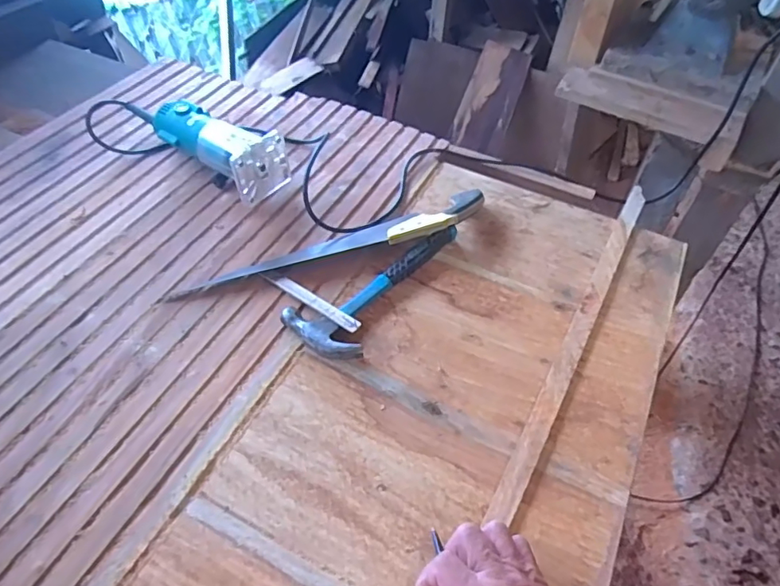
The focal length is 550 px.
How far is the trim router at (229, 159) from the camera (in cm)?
81.7
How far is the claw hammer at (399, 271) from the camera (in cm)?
70.1
